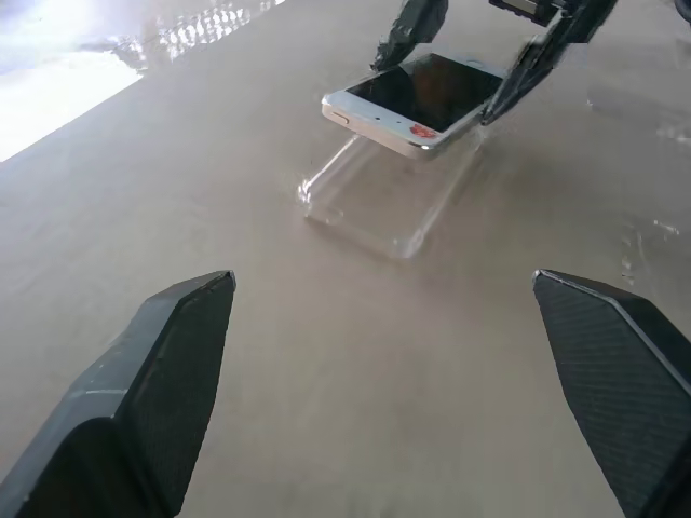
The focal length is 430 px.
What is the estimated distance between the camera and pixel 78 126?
22.0 cm

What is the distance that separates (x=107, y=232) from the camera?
17.7 centimetres

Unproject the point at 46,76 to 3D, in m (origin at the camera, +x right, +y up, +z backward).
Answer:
(-0.175, 0.109, -0.246)

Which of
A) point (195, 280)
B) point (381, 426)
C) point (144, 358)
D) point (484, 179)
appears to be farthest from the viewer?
point (484, 179)

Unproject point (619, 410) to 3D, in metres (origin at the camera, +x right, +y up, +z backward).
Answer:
(0.046, -0.025, -0.071)

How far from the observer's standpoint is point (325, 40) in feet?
1.02

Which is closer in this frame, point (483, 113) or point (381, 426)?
point (381, 426)

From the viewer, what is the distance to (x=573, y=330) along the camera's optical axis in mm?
86

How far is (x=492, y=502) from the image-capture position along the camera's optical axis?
124 mm

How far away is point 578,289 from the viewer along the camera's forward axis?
85 millimetres

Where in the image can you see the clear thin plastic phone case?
[384, 199]

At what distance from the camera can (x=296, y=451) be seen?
0.13 metres

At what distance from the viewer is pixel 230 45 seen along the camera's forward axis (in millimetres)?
292

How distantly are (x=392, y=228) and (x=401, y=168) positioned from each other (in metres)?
0.04

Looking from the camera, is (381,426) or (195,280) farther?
(381,426)

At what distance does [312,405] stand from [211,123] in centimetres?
16.6

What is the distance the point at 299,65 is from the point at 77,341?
0.719 feet

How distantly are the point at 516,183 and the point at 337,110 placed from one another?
107mm
